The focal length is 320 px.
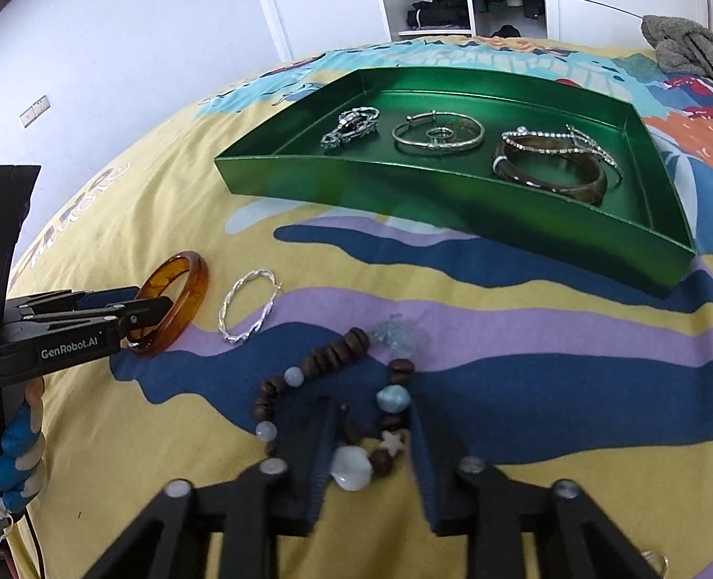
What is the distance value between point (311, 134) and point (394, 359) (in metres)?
0.239

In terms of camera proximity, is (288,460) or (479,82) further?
(479,82)

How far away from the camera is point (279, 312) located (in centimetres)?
13.9

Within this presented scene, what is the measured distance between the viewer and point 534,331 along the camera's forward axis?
10.8 centimetres

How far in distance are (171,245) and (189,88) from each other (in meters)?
1.985

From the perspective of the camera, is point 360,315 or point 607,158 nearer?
point 360,315

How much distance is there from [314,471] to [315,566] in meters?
0.042

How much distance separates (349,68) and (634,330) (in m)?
0.569

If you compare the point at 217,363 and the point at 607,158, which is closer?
the point at 217,363

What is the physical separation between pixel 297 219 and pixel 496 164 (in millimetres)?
122

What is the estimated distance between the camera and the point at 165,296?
0.187 meters

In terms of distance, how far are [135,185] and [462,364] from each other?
1.560ft

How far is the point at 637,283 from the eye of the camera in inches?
4.12

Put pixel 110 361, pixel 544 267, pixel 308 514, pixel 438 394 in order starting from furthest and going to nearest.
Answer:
pixel 110 361, pixel 544 267, pixel 438 394, pixel 308 514

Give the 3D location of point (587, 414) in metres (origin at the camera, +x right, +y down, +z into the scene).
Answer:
(0.079, 0.041, 0.083)

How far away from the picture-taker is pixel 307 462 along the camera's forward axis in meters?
0.077

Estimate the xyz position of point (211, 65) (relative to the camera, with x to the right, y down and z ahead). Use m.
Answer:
(-0.947, -1.473, 1.562)

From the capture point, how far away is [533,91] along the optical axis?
0.232m

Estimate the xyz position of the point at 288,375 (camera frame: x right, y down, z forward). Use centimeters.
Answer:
(-2.5, 3.1, 11.5)

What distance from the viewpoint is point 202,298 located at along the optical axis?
0.167 metres

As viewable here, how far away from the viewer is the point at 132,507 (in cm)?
9.8

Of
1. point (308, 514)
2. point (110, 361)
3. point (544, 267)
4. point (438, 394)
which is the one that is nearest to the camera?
point (308, 514)

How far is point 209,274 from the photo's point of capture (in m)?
0.179
